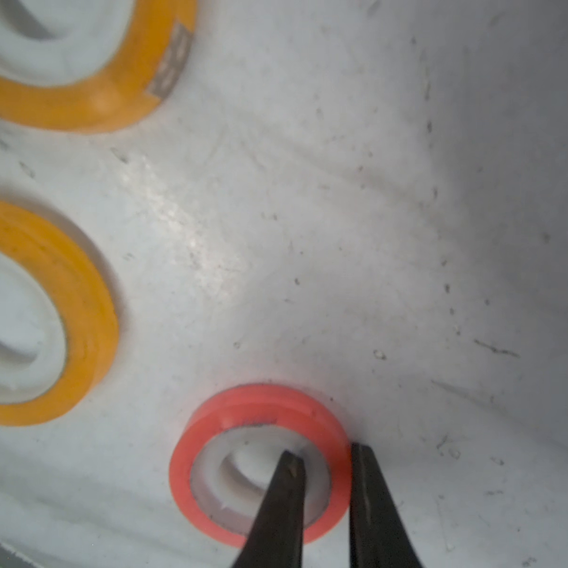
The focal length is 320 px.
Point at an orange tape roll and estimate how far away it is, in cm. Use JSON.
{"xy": [255, 421], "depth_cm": 8.4}
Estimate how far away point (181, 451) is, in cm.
8.7
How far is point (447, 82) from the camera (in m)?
0.065
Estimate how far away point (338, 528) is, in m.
0.105
